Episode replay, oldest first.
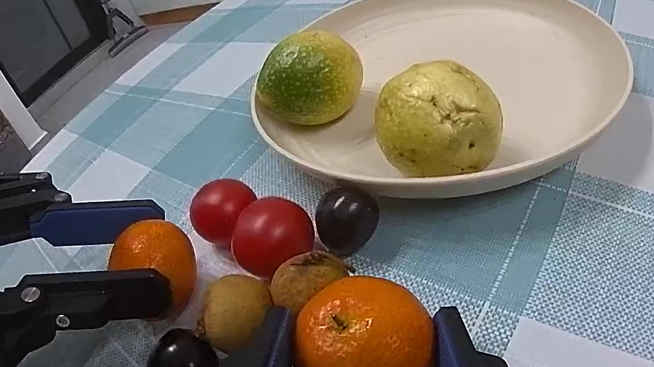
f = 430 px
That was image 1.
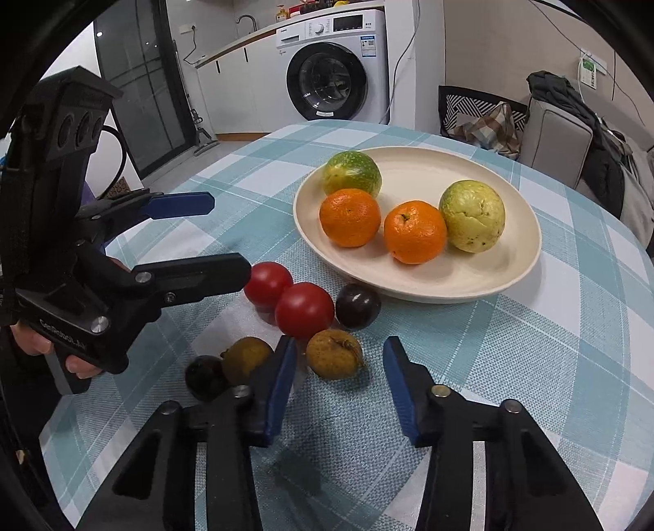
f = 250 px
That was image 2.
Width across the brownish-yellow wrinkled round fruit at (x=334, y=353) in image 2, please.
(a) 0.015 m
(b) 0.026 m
(b)
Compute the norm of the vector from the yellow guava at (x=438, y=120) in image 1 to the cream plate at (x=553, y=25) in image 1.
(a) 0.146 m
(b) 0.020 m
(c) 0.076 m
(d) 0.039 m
(a)
